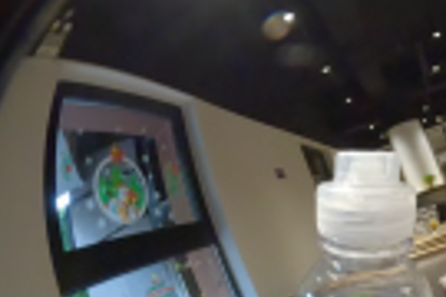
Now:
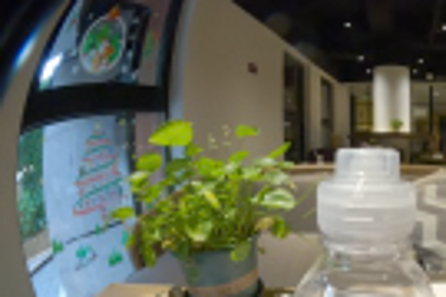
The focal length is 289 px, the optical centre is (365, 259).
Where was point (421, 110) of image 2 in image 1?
[444, 155]
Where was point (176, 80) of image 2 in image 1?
[215, 210]
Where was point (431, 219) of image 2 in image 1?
out of view
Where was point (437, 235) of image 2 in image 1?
out of view
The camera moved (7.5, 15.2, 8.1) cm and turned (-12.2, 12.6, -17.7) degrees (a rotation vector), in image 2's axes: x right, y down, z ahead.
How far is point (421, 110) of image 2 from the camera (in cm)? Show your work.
Match in image 1: (444, 155)
Lens distortion: too large to triangulate
Estimated depth ≈ 538.0 cm
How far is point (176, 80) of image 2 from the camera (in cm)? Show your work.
Match in image 1: (215, 210)
Lens distortion: too large to triangulate
Estimated depth ≈ 122.6 cm
